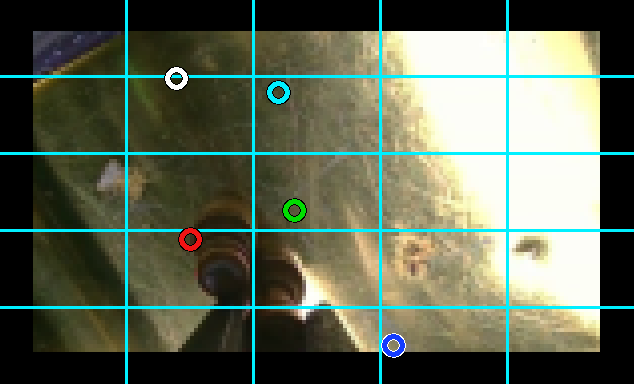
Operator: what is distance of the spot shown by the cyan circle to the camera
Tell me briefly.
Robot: It's roughly 15 cm from the lens.
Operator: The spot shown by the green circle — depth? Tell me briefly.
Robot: 16 cm or so.
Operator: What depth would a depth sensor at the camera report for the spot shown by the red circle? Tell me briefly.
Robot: About 16 cm from the camera.
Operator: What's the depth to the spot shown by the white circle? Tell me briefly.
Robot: That's 15 cm.
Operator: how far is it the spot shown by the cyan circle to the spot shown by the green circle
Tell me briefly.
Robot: About 3 cm apart.
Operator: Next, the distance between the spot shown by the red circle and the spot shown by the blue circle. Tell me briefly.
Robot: It comes to 6 cm.
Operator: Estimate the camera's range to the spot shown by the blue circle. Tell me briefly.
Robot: Around 18 cm.
